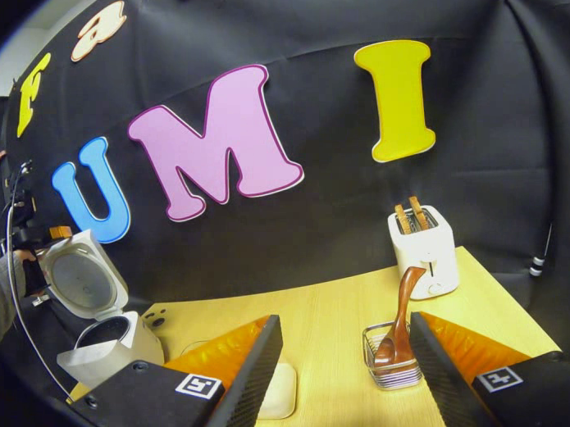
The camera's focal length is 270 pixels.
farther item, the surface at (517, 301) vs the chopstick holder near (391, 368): the surface at (517, 301)
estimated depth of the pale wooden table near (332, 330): 51 centimeters
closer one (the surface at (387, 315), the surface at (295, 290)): the surface at (387, 315)
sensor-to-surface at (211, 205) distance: 60 centimeters
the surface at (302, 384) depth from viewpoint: 38 centimeters
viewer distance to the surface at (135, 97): 50 centimeters
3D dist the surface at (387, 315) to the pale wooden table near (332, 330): 12 centimeters
